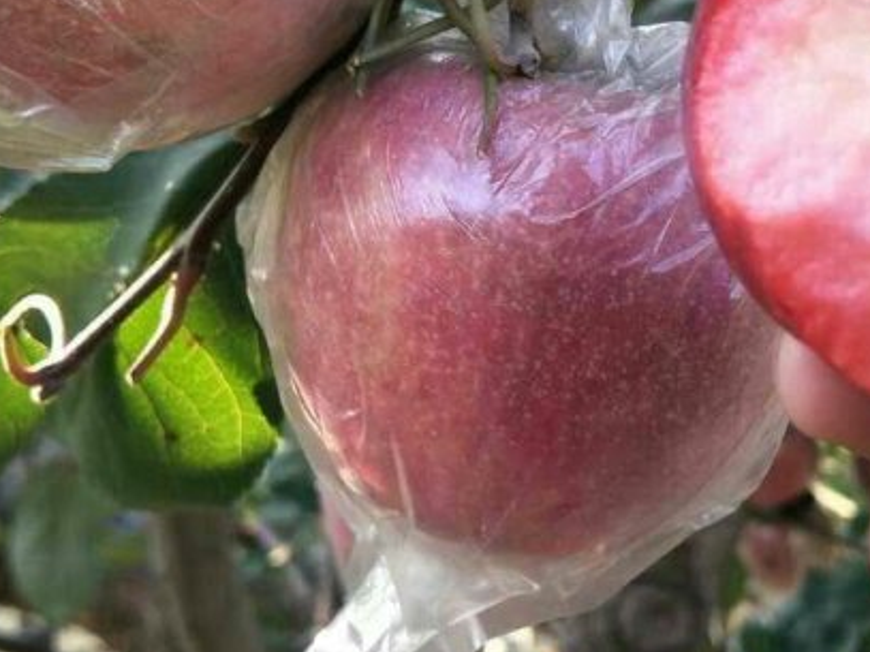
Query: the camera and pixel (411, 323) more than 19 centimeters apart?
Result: yes
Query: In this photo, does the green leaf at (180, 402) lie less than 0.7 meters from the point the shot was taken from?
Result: yes
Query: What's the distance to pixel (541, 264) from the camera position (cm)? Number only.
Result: 31.5
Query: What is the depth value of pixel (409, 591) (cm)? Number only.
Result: 33.7
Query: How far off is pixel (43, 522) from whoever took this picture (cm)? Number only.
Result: 52.9
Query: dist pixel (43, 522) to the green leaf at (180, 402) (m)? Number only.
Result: 0.152
